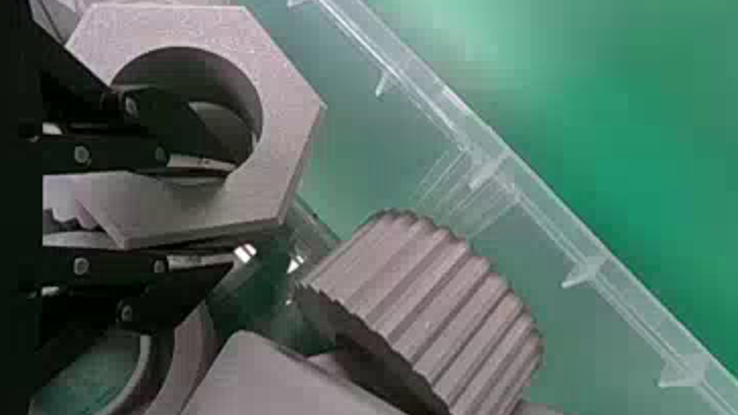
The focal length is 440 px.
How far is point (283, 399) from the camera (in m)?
0.097
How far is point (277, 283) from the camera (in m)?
0.243
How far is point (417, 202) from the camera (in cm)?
18.3
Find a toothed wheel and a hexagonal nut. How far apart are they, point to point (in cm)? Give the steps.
Toothed wheel: pixel (403, 295), depth: about 15.4 cm
Hexagonal nut: pixel (216, 49), depth: about 14.9 cm
Difference in the image plane: about 10.6 cm
Depth difference = 15.4 - 14.9 = 0.5 cm
Distance = sqrt(difference in the image plane^2 + depth difference^2) = sqrt(10.6^2 + 0.5^2) = 10.6 cm
